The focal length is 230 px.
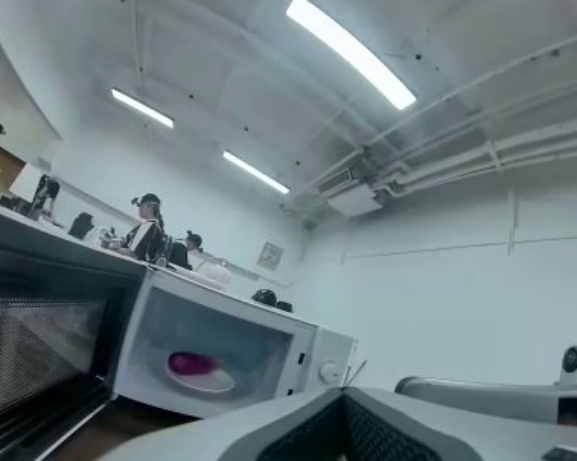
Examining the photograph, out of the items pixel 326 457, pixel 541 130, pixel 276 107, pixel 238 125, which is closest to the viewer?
pixel 326 457

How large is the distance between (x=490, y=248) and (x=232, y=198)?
430.9 cm

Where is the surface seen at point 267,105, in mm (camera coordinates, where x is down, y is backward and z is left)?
(-1738, -3176, 347)

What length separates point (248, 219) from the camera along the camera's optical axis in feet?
15.470

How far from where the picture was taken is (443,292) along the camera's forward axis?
1.755m

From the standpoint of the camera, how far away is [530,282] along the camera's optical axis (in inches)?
43.06

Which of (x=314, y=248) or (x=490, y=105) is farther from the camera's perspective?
(x=314, y=248)

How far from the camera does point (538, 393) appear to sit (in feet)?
0.128

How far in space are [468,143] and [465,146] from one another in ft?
0.178

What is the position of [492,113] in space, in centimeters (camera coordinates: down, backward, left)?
(-128.4, -164.0, -189.7)

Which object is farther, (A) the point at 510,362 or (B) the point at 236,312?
(A) the point at 510,362

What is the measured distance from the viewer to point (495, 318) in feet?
3.955

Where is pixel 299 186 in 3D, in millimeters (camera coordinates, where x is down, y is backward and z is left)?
(-801, -4227, -178)

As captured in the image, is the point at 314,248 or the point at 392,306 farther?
the point at 314,248

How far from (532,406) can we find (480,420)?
2.8 centimetres

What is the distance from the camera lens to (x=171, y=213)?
4195 millimetres

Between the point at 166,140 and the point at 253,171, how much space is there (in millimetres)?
2093

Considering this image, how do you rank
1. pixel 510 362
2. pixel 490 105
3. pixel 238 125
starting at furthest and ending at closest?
1. pixel 238 125
2. pixel 490 105
3. pixel 510 362

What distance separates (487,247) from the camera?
1571 millimetres

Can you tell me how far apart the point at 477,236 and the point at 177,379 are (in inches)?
95.51

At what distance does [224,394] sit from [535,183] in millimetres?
2726

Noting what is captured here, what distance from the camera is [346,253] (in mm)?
3582

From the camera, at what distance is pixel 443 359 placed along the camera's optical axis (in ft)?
4.606
